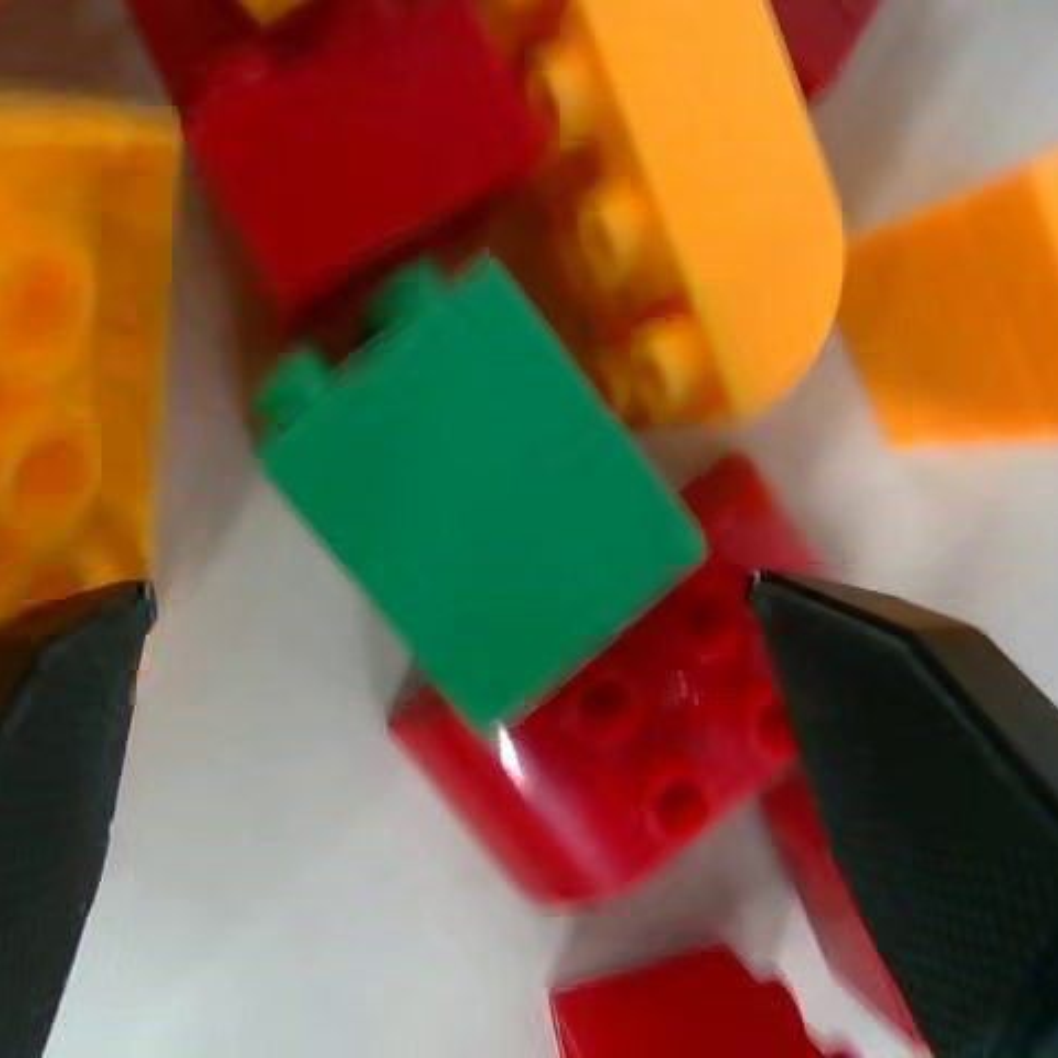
Q1. Estimate the distance from the camera to the green block at (455, 463). Answer in cm. Round it. Spell it out.
A1. nine centimetres

Q2. How wide is the green block at (455, 463) where the fingers would close on it, in cm? Round it. Spell it out.
A2. three centimetres

